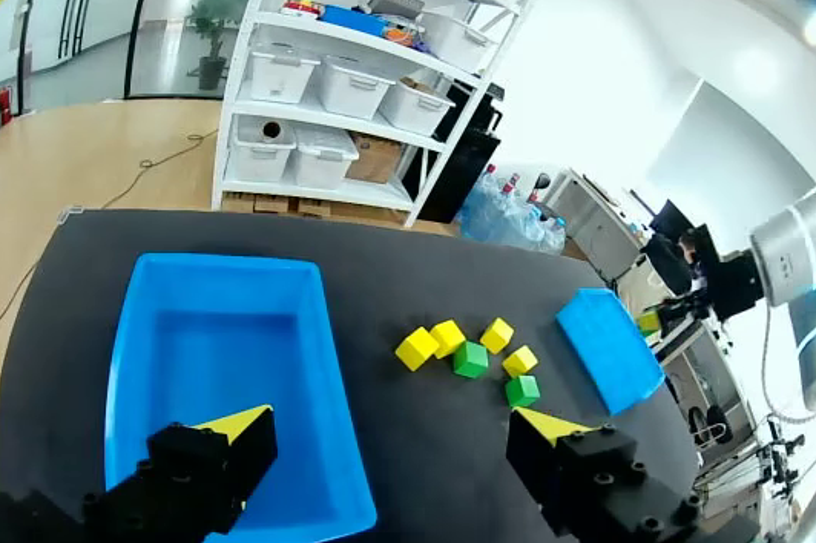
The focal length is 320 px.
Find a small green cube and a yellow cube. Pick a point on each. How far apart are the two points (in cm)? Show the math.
Small green cube: at (470, 356), depth ≈ 35.4 cm
Yellow cube: at (422, 344), depth ≈ 33.5 cm
Gap across the image ≈ 5.9 cm
Depth gap = 35.4 − 33.5 = 1.9 cm
Total distance = √(gap across the image² + depth gap²) = √(5.9² + 1.9²) = 6.2 cm
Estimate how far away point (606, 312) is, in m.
0.579
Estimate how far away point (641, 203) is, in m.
2.516
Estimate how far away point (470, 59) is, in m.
1.189
